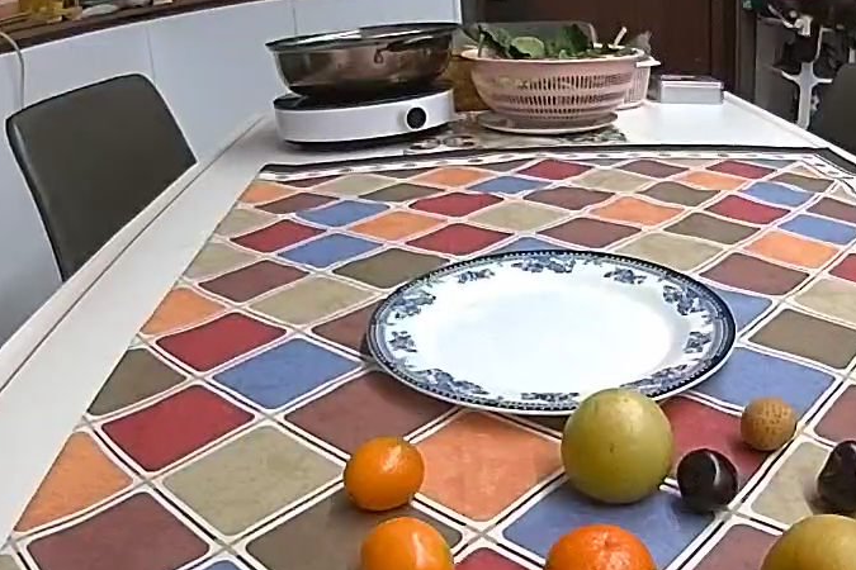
How wide is the green fruit located at [616, 436], for grasping purposes? Round it. 2 inches
At what distance from the camera does the blue-rimmed white plate appear? Round it. 19 inches
